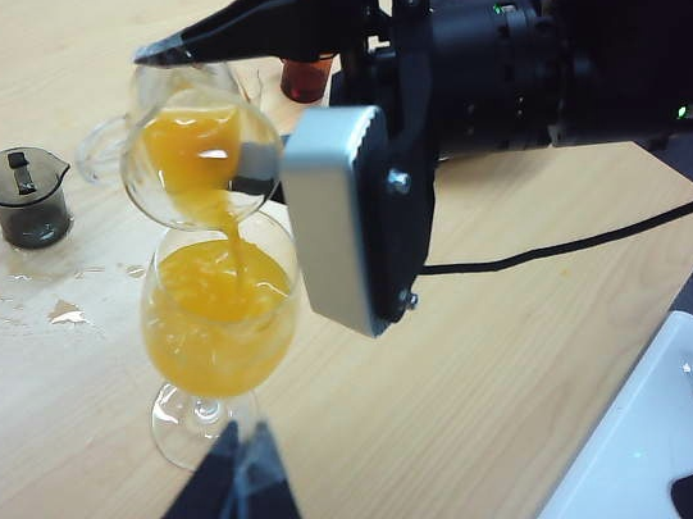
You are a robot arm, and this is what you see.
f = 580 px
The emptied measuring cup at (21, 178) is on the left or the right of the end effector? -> left
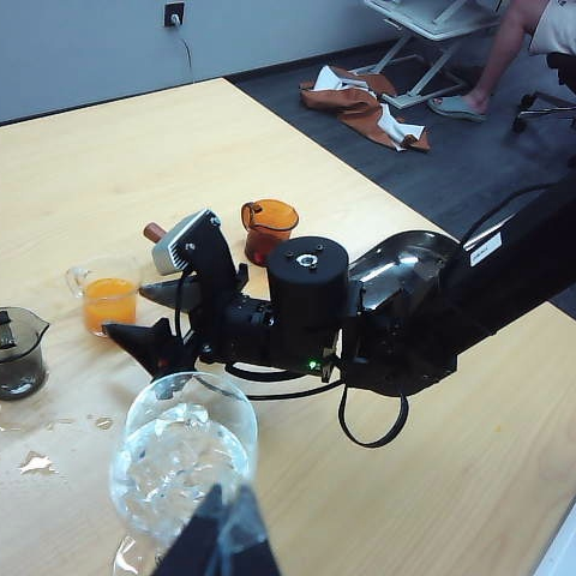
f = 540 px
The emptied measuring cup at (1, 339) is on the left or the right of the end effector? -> left
